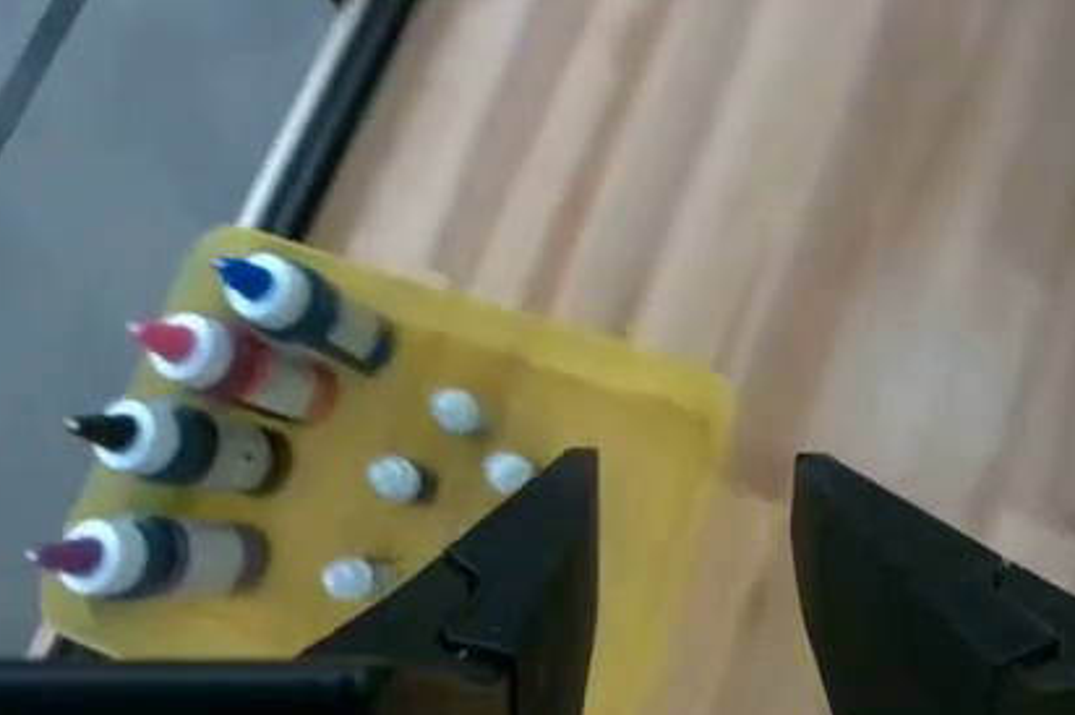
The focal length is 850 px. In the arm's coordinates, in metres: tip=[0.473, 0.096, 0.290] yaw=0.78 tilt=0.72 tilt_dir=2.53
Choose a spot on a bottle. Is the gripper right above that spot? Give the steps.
Bottle: at (280, 293)
Where the gripper would land: (761, 611)
Offset right in the image ≈ -0.177 m
Offset up in the image ≈ 0.115 m
Image right, in the arm's axes = (cos(yaw), sin(yaw)) = (cos(0.78), sin(0.78)) = (0.711, 0.703)
Image up, in the arm's axes = (-sin(yaw), cos(yaw)) = (-0.703, 0.711)
Move = offset right × image right + offset up × image up = -0.177 × (0.711, 0.703) + 0.115 × (-0.703, 0.711) = (-0.207, -0.043) m
Target = tip + move = (0.473, 0.096) + (-0.207, -0.043) = (0.266, 0.053) m
Distance to move = √((-0.207)² + (-0.043)²) = 0.211 m
Lined up (within 0.02 m)? 0.211 ≥ 0.02, so no
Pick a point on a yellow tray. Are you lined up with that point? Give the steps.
Yellow tray: at (570, 390)
Where the gripper would land: (761, 611)
Offset right in the image ≈ -0.084 m
Offset up in the image ≈ 0.101 m
Image right, in the arm's axes = (cos(yaw), sin(yaw)) = (cos(0.78), sin(0.78)) = (0.711, 0.703)
Image up, in the arm's axes = (-sin(yaw), cos(yaw)) = (-0.703, 0.711)
Move = offset right × image right + offset up × image up = -0.084 × (0.711, 0.703) + 0.101 × (-0.703, 0.711) = (-0.131, 0.013) m
Target = tip + move = (0.473, 0.096) + (-0.131, 0.013) = (0.342, 0.109) m
Distance to move = √((-0.131)² + 0.013²) = 0.132 m
Lined up (within 0.02 m)? 0.132 ≥ 0.02, so no
